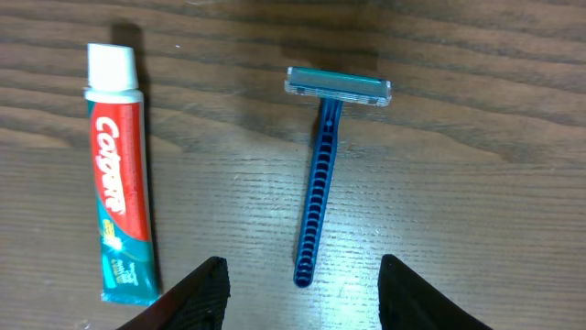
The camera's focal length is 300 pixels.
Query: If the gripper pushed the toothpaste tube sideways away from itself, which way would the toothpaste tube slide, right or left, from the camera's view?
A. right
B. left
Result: B
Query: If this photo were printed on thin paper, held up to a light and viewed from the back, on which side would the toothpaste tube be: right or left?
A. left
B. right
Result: B
